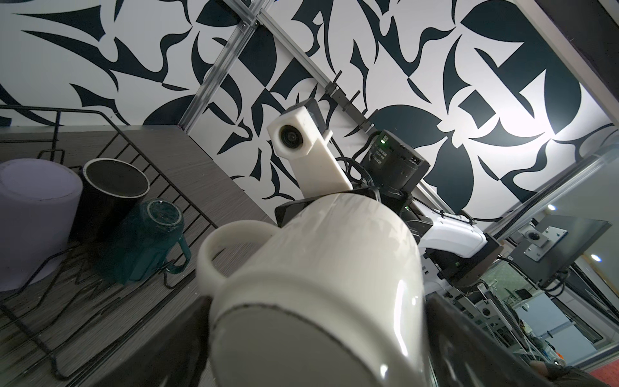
> To pass between the green mug @ (140, 242) and the white faceted mug @ (351, 265) without going around either, which side of the green mug @ (140, 242) should the fingers skim past, right or left?
Right.
> Suppose a cable pulls the white faceted mug @ (351, 265) and the green mug @ (140, 242) toward the lens at the same speed. Does the white faceted mug @ (351, 265) arrive first?
Yes.
> Which side of the white faceted mug @ (351, 265), left or right from the camera's view, is nearer to the green mug @ (140, 242) for a hand to reach in?
Left.
> Would a gripper nudging the dish rack @ (93, 308) straight to the image's vertical midline push it right or left?
Right.
